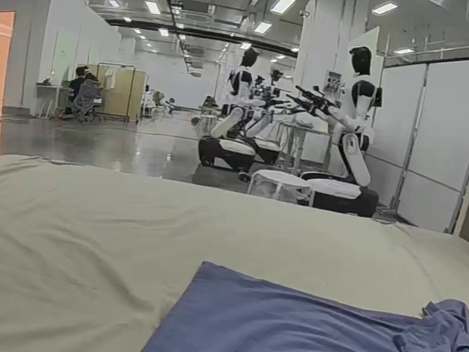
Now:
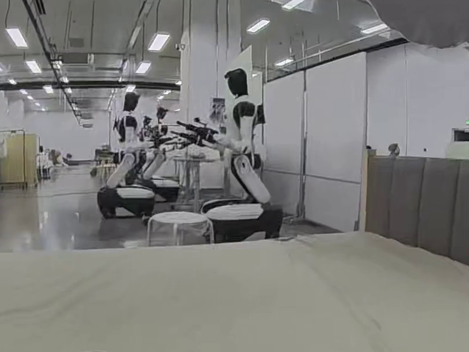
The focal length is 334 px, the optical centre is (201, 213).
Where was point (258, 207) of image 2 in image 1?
[356, 188]
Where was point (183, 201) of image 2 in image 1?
[281, 166]
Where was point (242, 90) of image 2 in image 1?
[364, 69]
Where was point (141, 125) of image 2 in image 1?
[254, 83]
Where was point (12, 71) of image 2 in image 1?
[129, 9]
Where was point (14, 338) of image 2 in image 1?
[131, 243]
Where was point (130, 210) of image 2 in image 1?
[229, 162]
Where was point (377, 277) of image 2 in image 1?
[466, 278]
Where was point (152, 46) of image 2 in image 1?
[275, 8]
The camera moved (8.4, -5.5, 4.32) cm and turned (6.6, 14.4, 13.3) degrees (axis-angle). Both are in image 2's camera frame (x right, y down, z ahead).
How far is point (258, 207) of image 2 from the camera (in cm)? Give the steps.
Same point in image 1: (356, 188)
Lens distortion: too large to triangulate
Depth ≈ 290.3 cm
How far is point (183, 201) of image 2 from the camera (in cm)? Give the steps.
Same point in image 1: (281, 166)
Lens distortion: small
With the camera's turn undone = (281, 166) rotated by (-6.6, -14.4, -13.3) degrees = (188, 198)
Disparity in x = 188 - 183 = 5 px, too small to triangulate
Depth ≈ 541.4 cm
